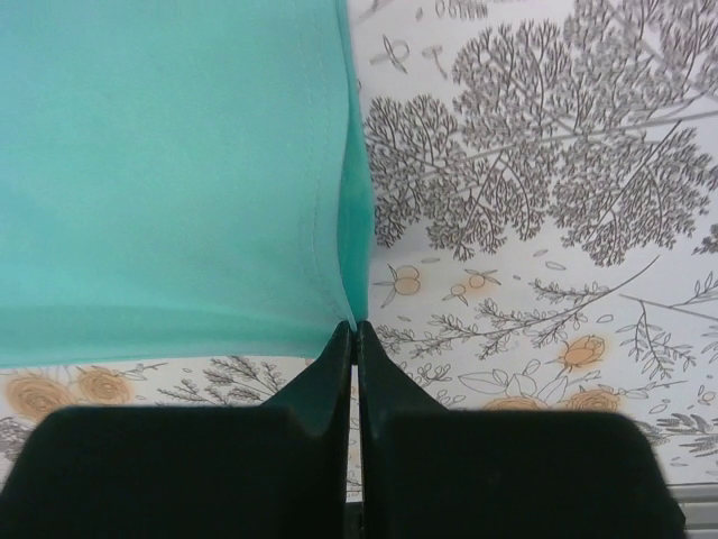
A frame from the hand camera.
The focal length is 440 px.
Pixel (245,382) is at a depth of 230 millimeters.
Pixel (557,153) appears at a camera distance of 162 millimeters.
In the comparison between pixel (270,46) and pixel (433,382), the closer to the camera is pixel (270,46).
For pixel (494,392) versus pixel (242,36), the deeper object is pixel (494,392).
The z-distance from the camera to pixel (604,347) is 206 millimeters.
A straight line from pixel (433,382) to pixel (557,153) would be 122 millimeters long.
